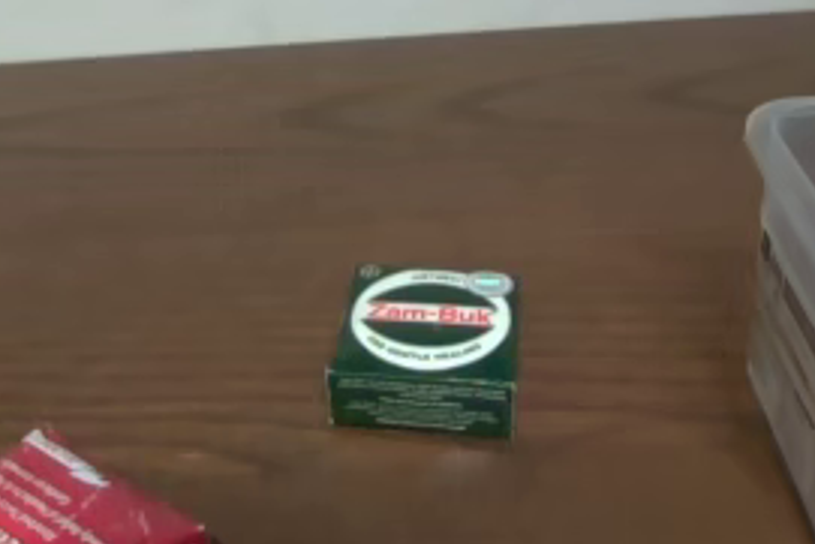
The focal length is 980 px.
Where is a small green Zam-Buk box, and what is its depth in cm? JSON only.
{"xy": [422, 374], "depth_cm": 32.0}
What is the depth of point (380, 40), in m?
0.616
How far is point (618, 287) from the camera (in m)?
0.394
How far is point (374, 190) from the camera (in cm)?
46.6
